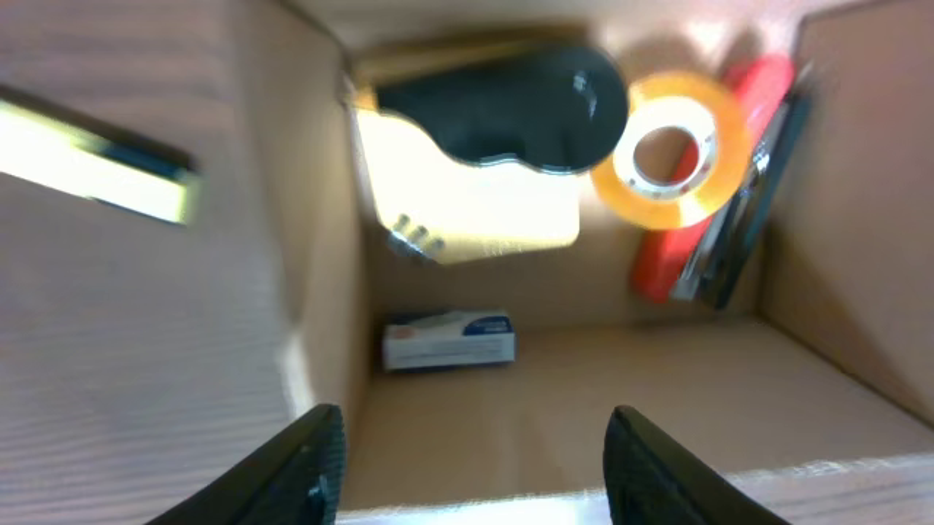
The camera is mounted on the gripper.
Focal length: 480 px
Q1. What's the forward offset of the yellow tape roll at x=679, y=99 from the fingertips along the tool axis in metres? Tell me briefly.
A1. Roughly 0.106 m.

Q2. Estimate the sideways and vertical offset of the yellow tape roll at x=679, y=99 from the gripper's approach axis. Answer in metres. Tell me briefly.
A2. Shift 0.075 m to the right and 0.051 m up.

